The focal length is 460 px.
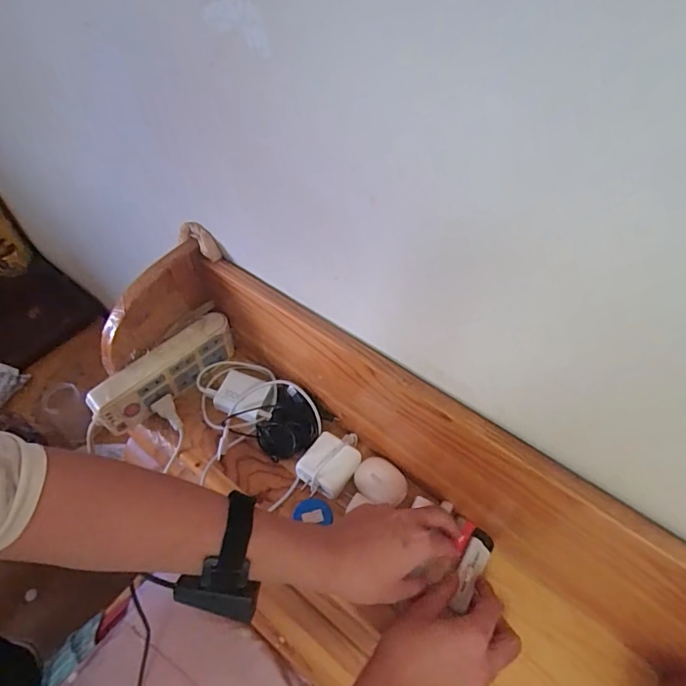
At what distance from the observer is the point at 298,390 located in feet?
1.79

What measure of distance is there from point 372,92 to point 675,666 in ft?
1.88

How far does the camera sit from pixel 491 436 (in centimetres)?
38.3

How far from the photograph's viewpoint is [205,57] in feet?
1.11

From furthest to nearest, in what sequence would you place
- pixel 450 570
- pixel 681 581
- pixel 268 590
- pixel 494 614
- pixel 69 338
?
pixel 69 338 > pixel 268 590 > pixel 450 570 > pixel 494 614 > pixel 681 581

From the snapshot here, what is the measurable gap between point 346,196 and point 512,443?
307 mm

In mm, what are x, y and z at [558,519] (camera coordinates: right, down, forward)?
(182, 149, 389)

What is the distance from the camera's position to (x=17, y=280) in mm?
1038

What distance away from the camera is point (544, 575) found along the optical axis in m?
0.47

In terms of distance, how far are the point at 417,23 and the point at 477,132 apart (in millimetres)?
147

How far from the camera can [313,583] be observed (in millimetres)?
369

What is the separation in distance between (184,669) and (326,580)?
0.48 metres

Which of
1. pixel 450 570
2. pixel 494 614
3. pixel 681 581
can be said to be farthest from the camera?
pixel 450 570

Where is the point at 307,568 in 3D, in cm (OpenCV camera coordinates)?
(-2.8, 17.9, 36.6)

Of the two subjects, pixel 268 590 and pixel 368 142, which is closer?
pixel 368 142

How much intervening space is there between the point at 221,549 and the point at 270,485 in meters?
0.16

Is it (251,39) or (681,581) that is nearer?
(251,39)

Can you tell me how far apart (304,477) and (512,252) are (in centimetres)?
34.5

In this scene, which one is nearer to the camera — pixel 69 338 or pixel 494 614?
pixel 494 614

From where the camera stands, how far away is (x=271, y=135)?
0.42 metres

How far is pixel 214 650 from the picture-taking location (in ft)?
2.30

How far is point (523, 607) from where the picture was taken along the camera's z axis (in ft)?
1.53

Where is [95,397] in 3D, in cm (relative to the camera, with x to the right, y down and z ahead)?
(-26.1, 5.7, 48.4)
